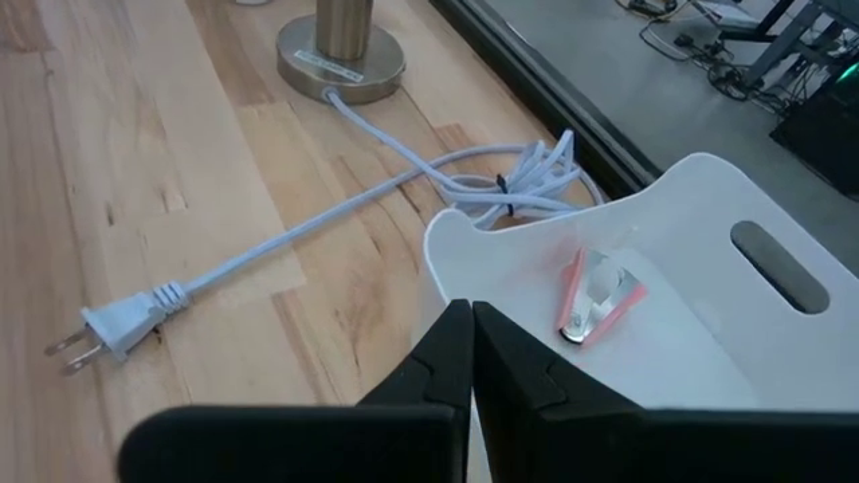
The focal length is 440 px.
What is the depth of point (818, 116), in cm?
207.1
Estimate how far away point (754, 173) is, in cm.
201.8
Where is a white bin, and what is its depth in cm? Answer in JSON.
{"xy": [712, 348], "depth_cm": 26.0}
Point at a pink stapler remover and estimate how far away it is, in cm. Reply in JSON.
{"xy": [604, 290], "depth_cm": 24.4}
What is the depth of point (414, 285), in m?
0.246
